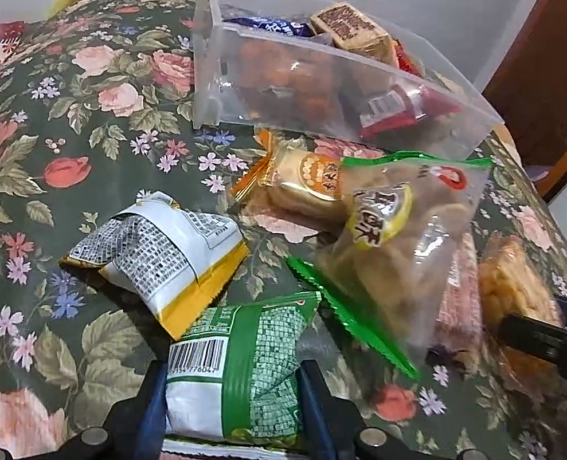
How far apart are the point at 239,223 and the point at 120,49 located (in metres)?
0.204

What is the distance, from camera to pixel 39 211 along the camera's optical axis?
149 mm

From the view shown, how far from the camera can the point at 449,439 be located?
0.414 feet

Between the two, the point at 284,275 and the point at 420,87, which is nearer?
the point at 284,275

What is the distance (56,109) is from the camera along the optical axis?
19.1cm

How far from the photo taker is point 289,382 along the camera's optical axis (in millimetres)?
100

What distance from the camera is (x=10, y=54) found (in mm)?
514

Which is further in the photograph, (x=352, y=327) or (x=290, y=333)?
(x=352, y=327)

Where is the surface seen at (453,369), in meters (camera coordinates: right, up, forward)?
(0.090, -0.067, 0.156)

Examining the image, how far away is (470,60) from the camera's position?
5.931 feet

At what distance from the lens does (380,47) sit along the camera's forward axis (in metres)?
0.226

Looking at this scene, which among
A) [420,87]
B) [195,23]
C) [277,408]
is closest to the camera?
[277,408]

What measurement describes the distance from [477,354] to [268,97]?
0.627 feet

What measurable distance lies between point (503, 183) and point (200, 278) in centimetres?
34.2

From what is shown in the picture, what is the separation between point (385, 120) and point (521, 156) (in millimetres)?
2054

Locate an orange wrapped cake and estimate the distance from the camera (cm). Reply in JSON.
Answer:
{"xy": [304, 180], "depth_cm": 18.0}

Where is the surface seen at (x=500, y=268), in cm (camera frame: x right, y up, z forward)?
(12.1, -1.7, 16.7)

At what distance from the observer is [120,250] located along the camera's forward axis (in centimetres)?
12.0
